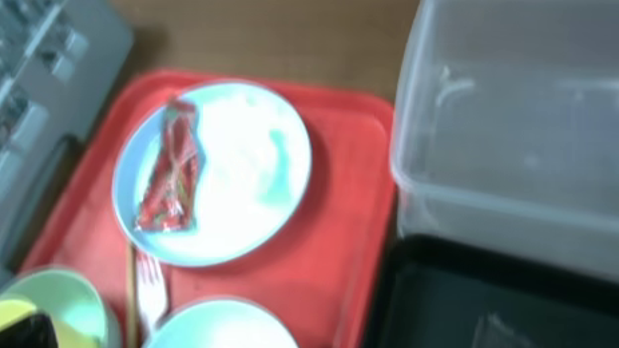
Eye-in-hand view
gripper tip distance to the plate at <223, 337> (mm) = 233
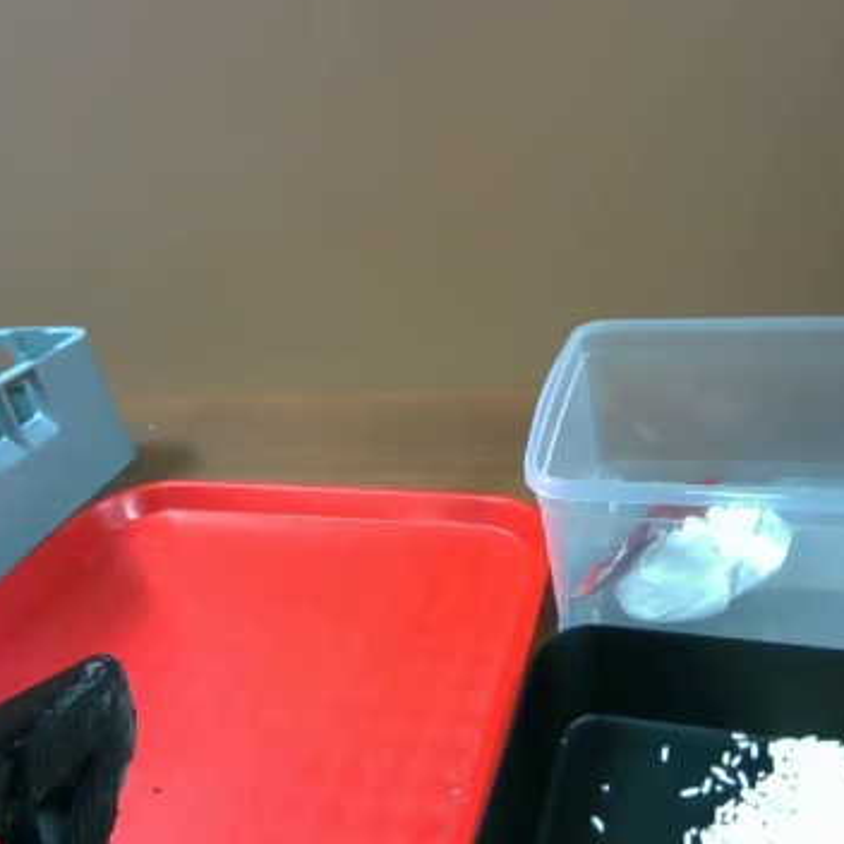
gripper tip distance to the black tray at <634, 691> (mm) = 240
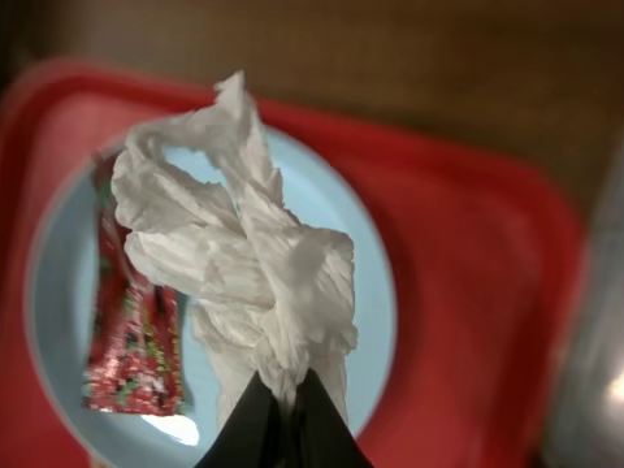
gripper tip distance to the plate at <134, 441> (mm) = 168
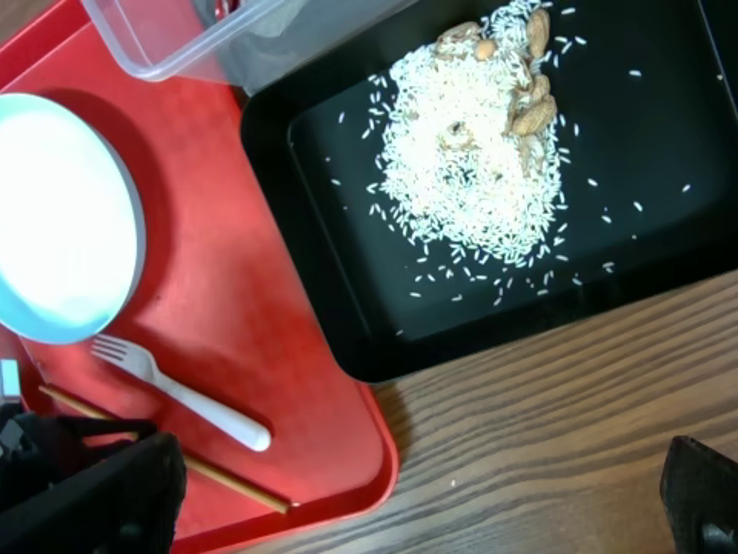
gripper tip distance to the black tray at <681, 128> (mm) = 254
